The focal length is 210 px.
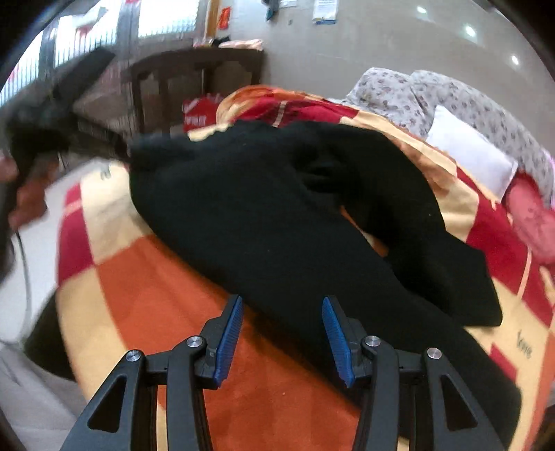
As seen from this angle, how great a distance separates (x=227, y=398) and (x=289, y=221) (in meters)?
0.128

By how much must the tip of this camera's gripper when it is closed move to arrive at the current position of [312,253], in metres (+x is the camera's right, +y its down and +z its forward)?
(0.022, -0.032, 0.016)

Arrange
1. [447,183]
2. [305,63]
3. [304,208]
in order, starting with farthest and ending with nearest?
[305,63]
[447,183]
[304,208]

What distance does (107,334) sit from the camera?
0.349ft

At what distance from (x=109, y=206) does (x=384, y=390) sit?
281mm

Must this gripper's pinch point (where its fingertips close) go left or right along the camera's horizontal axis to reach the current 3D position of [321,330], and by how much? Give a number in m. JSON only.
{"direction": "right", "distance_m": 0.023}

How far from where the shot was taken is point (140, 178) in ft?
0.623

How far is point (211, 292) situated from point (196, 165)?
132 millimetres

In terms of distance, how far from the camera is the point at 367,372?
2.40 inches

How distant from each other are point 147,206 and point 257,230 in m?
0.113

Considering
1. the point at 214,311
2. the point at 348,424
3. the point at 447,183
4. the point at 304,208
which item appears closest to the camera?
the point at 348,424

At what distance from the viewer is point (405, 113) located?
64.2 cm

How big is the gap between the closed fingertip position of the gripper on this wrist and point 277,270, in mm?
22

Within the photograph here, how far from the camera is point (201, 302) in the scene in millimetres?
137

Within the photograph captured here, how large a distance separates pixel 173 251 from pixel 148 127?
2.179 m

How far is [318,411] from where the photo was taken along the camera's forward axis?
0.096m

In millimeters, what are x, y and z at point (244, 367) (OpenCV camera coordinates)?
(-20, 71, 110)

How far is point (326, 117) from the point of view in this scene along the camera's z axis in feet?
1.049

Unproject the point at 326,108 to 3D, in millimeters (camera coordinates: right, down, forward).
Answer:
(91, -260, 338)

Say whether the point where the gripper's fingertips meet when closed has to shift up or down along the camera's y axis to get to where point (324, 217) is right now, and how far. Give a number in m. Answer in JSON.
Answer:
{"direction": "up", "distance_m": 0.059}

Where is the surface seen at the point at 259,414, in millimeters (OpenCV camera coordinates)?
(-11, 95, 93)

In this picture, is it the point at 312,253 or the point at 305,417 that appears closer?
the point at 305,417

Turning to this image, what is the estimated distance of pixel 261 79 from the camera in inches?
54.26

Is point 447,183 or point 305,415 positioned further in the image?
point 447,183

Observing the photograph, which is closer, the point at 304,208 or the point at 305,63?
the point at 304,208

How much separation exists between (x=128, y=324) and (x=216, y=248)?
86 mm

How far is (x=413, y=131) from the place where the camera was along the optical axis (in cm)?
63.1
